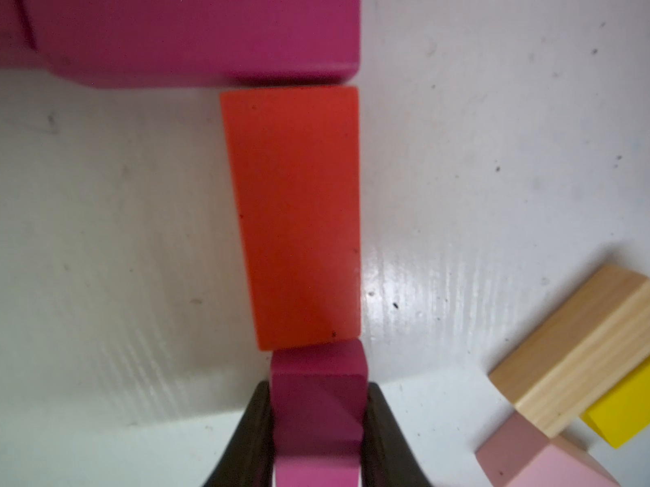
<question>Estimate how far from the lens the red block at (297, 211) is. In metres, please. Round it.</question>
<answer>Around 0.06 metres.</answer>
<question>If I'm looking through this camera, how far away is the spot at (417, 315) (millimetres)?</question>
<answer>Looks like 95 millimetres.</answer>
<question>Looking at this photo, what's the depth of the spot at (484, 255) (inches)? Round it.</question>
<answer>Somewhere near 4 inches.</answer>
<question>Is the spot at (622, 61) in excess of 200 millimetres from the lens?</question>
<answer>no</answer>
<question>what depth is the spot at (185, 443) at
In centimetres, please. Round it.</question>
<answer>The depth is 10 centimetres.</answer>
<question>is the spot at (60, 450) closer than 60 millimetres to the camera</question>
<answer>no</answer>
